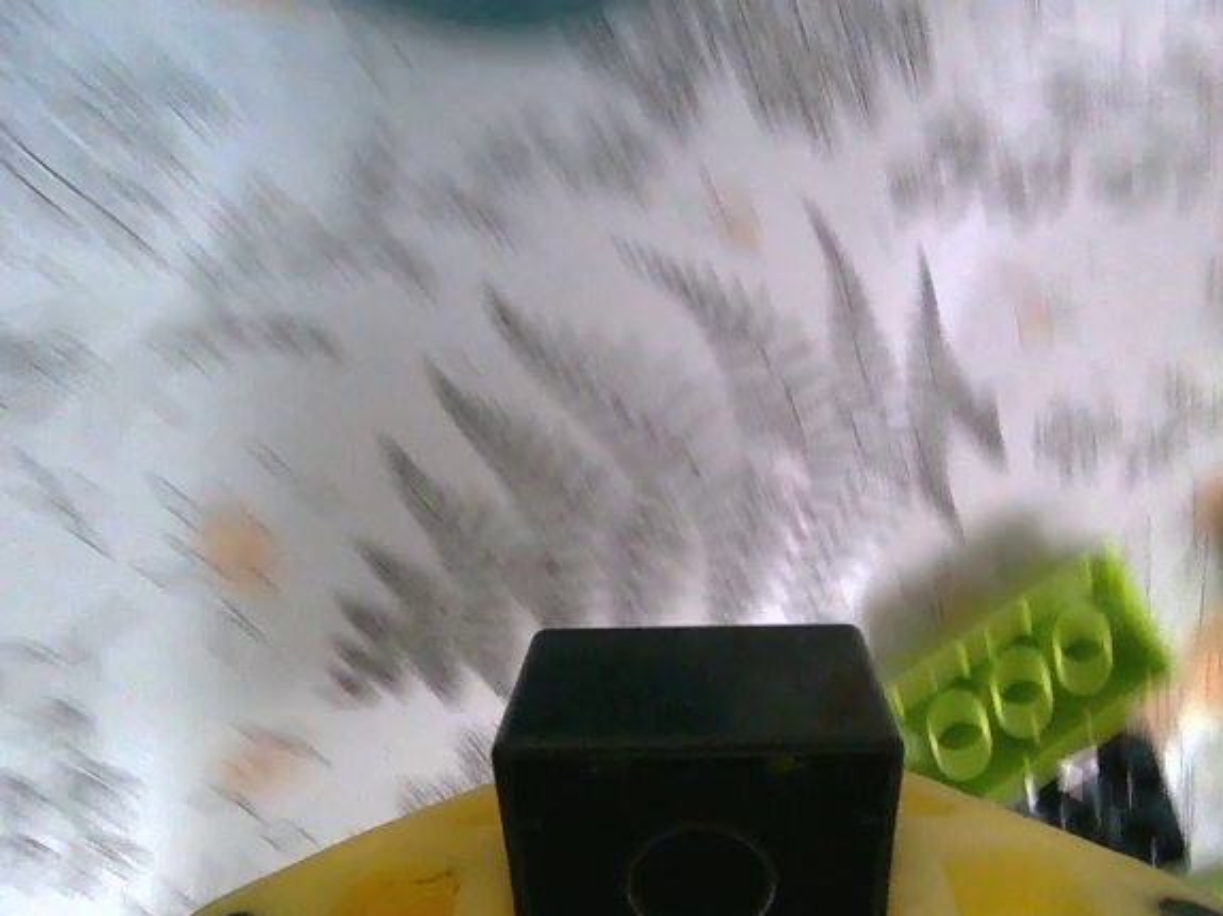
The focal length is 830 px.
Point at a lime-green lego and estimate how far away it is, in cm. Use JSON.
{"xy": [1038, 682], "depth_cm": 17.1}
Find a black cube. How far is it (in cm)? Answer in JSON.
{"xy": [697, 778], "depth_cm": 6.0}
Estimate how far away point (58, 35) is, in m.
0.162
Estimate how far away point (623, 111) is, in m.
0.178
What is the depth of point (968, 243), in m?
0.190
